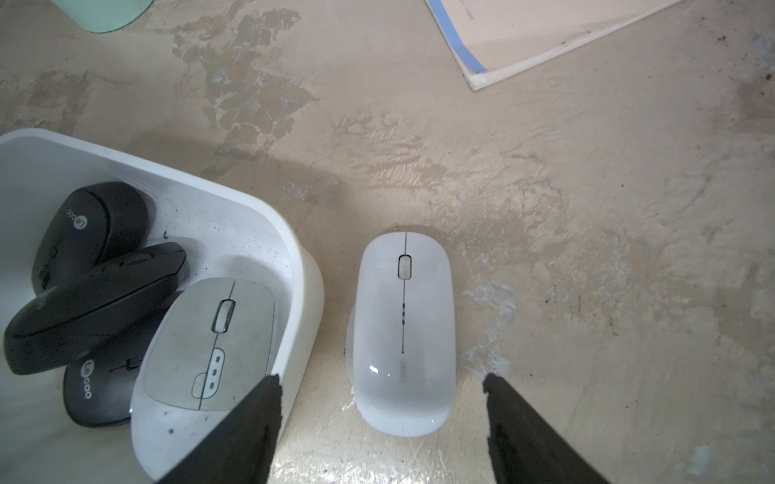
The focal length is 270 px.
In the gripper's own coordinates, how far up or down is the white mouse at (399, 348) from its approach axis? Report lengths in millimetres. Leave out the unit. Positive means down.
26
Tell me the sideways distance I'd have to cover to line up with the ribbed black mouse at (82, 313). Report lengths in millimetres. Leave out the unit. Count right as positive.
-172
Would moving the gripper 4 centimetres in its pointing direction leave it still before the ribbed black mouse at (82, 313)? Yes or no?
Yes.
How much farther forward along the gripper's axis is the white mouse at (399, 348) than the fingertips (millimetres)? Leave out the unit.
44
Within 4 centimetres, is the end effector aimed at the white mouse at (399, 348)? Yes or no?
Yes.
